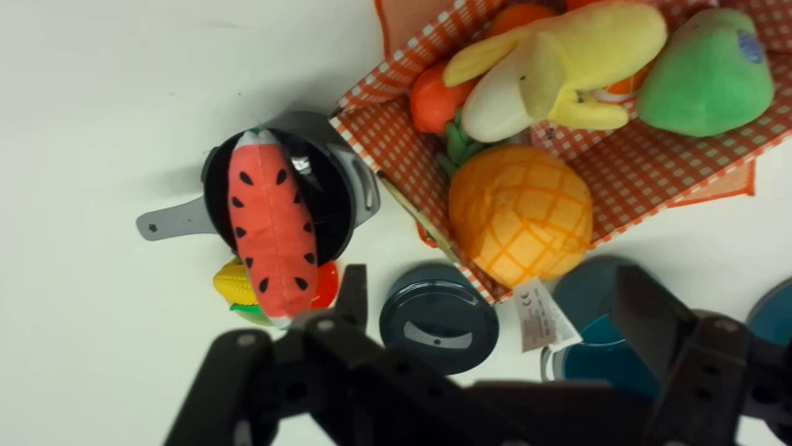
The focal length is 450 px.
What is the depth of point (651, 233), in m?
0.400
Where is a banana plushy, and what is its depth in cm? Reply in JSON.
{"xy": [596, 46], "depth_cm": 25.0}
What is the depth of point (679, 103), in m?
0.271
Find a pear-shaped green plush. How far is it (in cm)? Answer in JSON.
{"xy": [702, 78], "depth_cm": 25.7}
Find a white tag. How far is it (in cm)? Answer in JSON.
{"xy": [541, 318], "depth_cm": 25.9}
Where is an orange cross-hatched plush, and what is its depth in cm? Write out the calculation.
Pixel: (522, 210)
Edges: (452, 232), (590, 194)
Size in the image = √((590 - 452)² + (232 - 194)²) = 143 px
Physical size ≈ 8.9 cm
Distance = focal length × physical size / size in the image = 450 × 8.9 / 143 = 28.0 cm
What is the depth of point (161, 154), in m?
0.412
